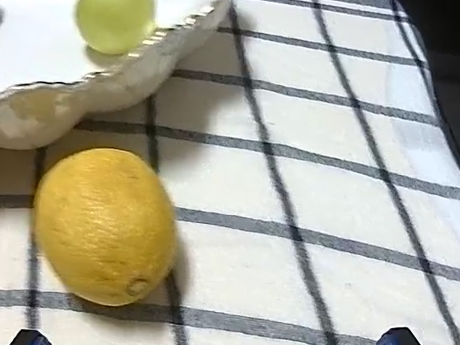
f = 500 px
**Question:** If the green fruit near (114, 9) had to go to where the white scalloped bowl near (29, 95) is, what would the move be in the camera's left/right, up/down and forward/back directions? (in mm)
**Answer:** 16 to the left, 65 down, 77 back

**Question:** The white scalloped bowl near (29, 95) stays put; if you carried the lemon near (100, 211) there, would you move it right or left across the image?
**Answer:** left

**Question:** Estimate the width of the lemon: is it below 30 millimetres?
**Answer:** No.

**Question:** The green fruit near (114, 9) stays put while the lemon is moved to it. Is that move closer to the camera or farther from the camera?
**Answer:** farther

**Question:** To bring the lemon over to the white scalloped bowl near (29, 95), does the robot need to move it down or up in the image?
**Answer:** up

